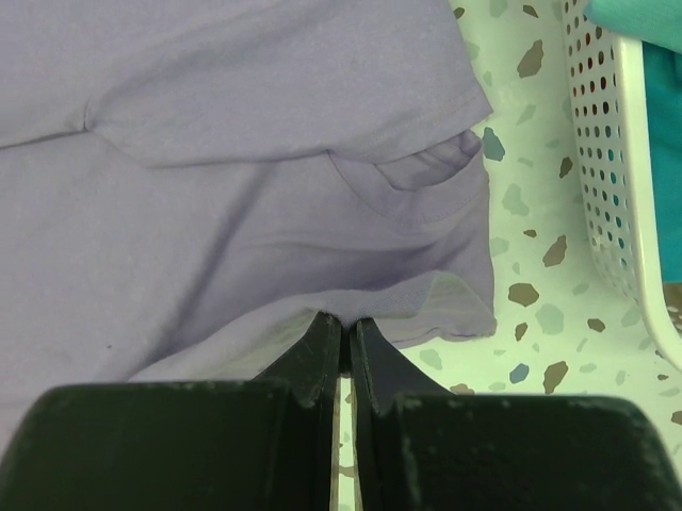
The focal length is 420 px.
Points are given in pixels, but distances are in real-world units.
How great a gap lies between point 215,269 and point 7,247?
13.0 centimetres

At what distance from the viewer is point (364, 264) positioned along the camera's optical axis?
10.47 inches

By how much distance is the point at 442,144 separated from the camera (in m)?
0.247

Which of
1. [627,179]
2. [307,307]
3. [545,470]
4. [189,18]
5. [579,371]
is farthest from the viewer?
[579,371]

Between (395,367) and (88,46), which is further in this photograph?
(88,46)

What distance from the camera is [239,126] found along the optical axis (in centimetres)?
24.3

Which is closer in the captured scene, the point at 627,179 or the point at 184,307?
the point at 627,179

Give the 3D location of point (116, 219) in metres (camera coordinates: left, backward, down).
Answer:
(0.144, -0.258, -0.026)

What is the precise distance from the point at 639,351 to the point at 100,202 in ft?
1.219

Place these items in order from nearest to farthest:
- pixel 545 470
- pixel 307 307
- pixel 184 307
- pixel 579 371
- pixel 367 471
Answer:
pixel 545 470 < pixel 367 471 < pixel 307 307 < pixel 184 307 < pixel 579 371

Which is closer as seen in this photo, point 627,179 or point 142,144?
point 627,179

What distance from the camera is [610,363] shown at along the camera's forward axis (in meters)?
0.291

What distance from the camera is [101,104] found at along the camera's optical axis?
0.238 metres

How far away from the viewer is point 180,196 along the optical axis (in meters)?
0.256

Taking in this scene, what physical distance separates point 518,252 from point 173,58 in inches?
9.44

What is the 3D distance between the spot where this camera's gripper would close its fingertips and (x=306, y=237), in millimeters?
123

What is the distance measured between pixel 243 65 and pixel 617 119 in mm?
197

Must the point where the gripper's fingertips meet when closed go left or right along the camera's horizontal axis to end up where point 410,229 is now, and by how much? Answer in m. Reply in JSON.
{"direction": "right", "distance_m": 0.039}

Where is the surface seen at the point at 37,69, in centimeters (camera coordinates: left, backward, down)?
(17.9, -23.8, -11.1)

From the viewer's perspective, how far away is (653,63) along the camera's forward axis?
0.172 m

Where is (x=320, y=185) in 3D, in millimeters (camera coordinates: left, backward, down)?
(18, -259, -47)

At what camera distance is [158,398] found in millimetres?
33

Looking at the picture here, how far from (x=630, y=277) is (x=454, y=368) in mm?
123

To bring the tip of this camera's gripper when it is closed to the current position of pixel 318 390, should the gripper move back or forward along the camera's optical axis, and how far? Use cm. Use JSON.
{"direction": "back", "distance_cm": 7.6}

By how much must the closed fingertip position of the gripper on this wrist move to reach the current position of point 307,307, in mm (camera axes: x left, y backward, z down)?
(14, -5, -1)

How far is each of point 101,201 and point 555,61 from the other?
0.943 ft

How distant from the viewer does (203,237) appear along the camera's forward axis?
261 millimetres
